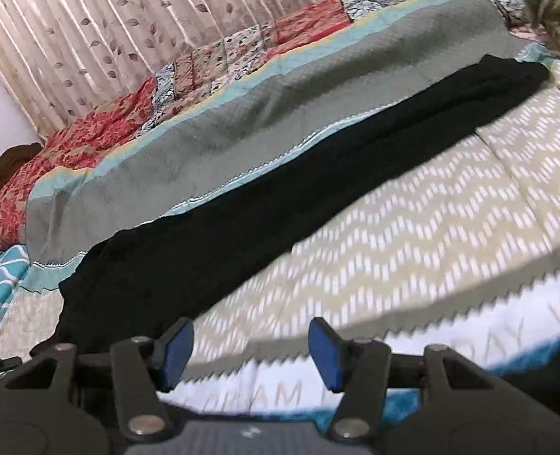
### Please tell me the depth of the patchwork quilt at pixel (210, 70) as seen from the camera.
Maybe 37.3 in.

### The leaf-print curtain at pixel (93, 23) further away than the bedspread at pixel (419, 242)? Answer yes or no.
yes

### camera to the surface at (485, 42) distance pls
It's 16.8 in away.

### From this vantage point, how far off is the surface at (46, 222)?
I'd estimate 33.8 in.

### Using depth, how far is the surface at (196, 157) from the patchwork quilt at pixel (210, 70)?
My estimate is 16.7 in.

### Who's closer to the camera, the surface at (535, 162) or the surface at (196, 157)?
The surface at (535, 162) is closest.

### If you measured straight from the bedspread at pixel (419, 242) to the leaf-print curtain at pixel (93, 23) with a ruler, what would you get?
It's about 57.2 in.

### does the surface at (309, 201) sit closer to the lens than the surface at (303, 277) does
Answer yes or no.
no

